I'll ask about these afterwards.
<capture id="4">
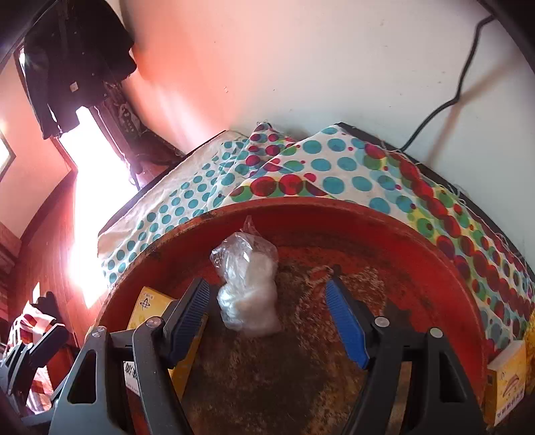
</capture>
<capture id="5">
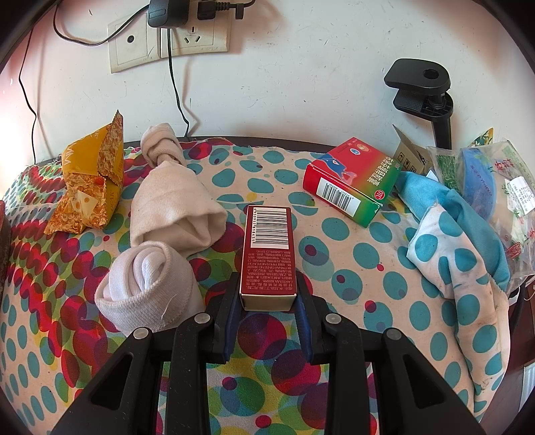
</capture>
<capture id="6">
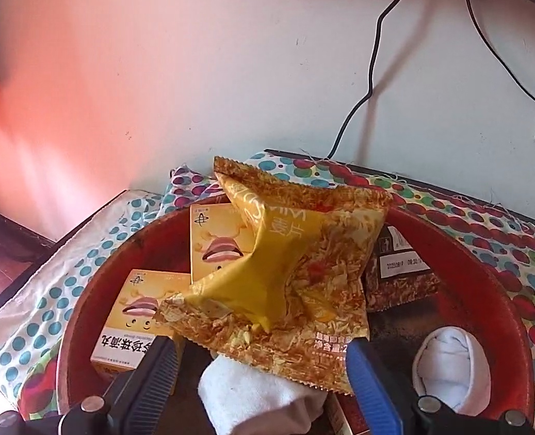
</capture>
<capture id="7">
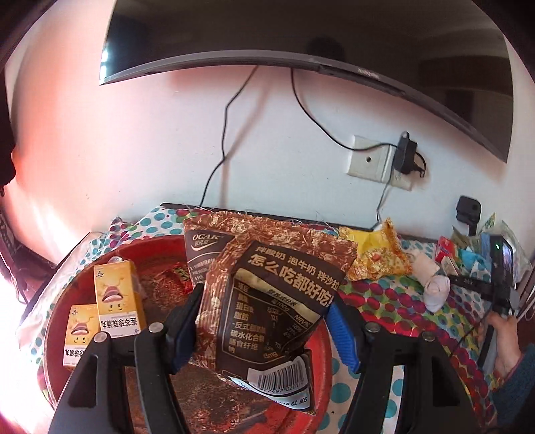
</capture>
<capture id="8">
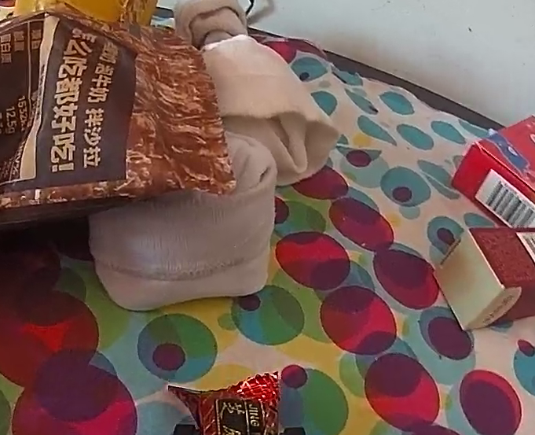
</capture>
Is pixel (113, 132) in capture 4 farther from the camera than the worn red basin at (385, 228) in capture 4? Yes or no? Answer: yes
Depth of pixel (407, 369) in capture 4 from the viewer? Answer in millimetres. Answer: 103 mm
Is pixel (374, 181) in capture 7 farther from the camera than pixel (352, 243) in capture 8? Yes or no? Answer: yes
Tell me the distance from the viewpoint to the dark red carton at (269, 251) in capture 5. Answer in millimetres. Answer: 112 mm
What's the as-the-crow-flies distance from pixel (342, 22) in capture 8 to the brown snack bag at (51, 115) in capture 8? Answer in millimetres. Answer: 277 mm
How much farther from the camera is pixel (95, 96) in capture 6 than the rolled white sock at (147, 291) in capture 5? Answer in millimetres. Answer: 546 mm
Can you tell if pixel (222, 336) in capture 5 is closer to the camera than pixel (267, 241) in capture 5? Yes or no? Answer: yes
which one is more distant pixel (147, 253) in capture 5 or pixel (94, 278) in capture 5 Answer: pixel (94, 278) in capture 5
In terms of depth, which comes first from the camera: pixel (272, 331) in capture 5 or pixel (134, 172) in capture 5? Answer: pixel (272, 331) in capture 5
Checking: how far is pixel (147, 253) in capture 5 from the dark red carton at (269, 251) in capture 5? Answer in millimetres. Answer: 64 mm
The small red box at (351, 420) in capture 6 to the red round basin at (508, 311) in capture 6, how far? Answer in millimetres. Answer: 155 mm
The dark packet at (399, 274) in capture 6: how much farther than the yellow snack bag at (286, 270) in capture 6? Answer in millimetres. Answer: 57 mm
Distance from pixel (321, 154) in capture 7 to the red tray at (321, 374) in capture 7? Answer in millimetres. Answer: 375 mm
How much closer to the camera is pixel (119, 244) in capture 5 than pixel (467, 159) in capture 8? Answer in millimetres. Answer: 97 mm
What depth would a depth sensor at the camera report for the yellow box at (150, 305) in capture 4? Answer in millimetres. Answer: 129 mm
